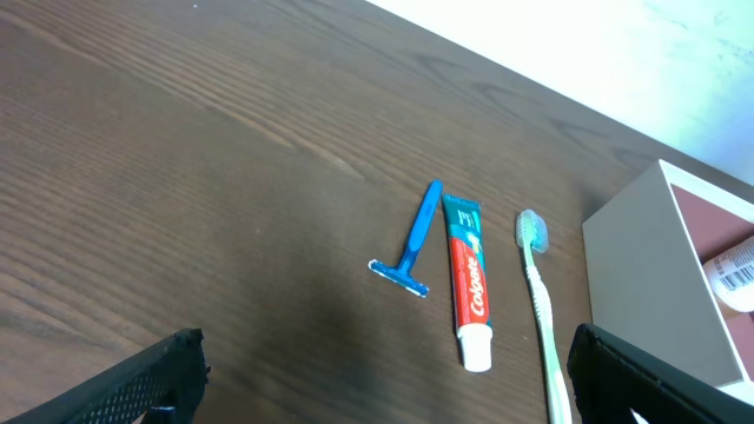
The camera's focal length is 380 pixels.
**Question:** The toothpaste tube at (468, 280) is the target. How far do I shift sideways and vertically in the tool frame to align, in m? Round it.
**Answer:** 0.06 metres to the right, 0.09 metres down

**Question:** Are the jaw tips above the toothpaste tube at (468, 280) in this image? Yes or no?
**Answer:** no

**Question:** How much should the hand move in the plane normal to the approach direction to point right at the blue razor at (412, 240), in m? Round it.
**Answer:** 0.02 metres to the right, 0.07 metres down

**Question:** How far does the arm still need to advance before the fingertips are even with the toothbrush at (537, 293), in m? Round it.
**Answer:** approximately 0.17 metres

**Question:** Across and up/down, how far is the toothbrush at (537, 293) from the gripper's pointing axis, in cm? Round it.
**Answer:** 12 centimetres to the right, 11 centimetres down

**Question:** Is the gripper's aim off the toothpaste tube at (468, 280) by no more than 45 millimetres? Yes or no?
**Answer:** no

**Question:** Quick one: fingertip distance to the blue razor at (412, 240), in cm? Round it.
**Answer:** approximately 19 centimetres

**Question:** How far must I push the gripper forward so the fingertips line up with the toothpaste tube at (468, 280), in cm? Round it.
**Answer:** approximately 15 centimetres

